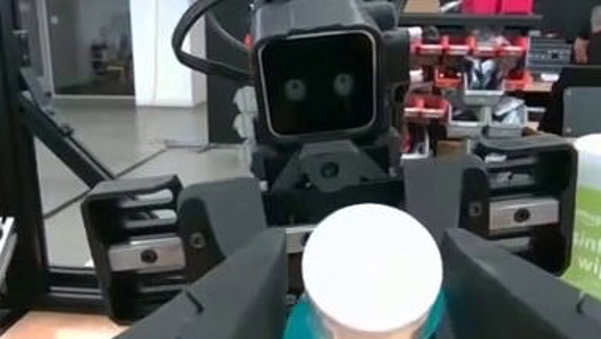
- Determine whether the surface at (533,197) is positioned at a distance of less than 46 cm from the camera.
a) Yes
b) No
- a)
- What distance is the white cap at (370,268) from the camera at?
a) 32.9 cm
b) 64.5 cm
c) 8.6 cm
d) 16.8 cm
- c)
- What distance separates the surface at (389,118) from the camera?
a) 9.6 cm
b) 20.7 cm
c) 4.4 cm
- b)
